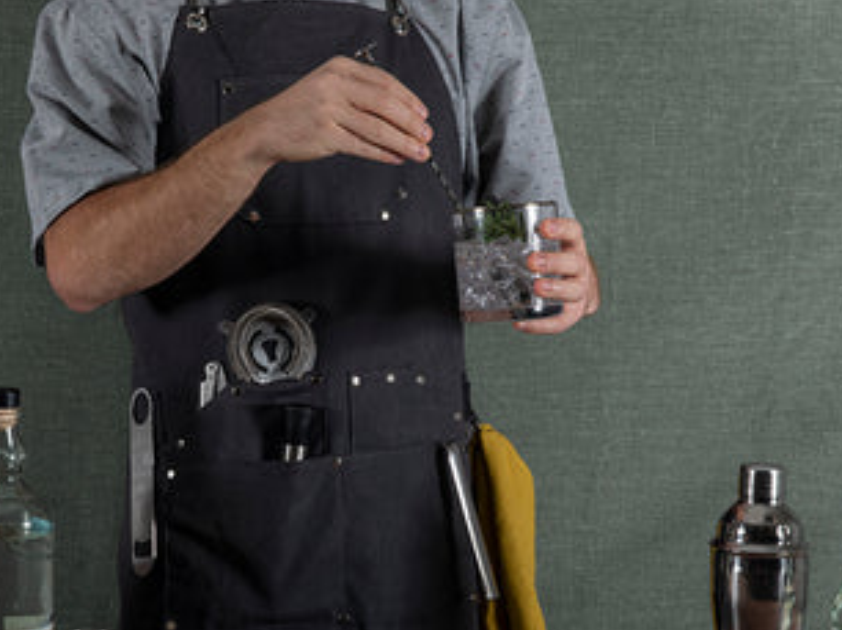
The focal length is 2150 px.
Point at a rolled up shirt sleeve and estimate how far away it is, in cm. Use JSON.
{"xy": [83, 111], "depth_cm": 244.4}
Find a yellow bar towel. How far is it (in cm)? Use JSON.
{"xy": [510, 559], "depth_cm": 246.8}
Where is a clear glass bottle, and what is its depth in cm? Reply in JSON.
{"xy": [1, 559], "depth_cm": 196.0}
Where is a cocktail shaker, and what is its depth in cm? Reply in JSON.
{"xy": [758, 592], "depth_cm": 194.3}
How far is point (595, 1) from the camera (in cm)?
306.0
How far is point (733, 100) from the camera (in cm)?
308.3
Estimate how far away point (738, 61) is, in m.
3.077
